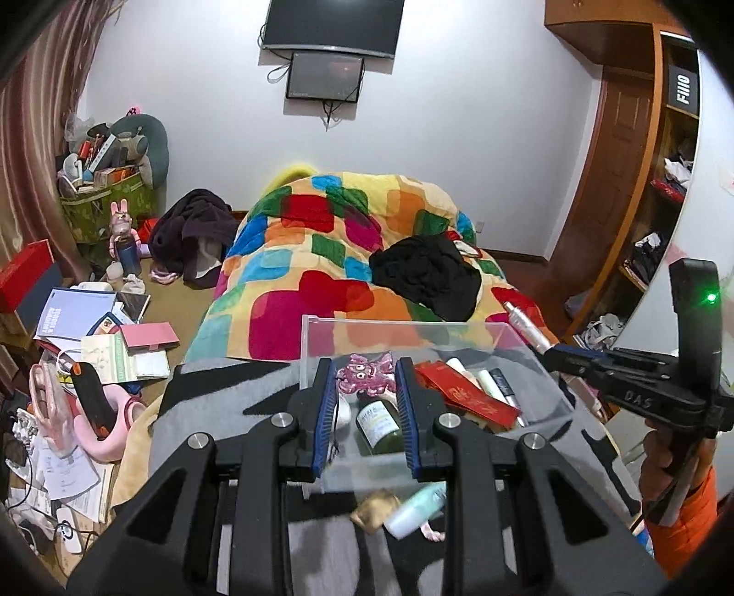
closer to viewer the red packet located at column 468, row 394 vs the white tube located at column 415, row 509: The white tube
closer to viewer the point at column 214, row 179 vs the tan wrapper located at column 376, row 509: The tan wrapper located at column 376, row 509
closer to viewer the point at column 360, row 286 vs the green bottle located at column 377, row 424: The green bottle located at column 377, row 424
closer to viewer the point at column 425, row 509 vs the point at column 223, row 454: The point at column 223, row 454
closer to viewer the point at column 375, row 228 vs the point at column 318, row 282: The point at column 318, row 282
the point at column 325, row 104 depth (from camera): 132.4 cm
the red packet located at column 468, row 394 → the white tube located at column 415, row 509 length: 13.2 cm
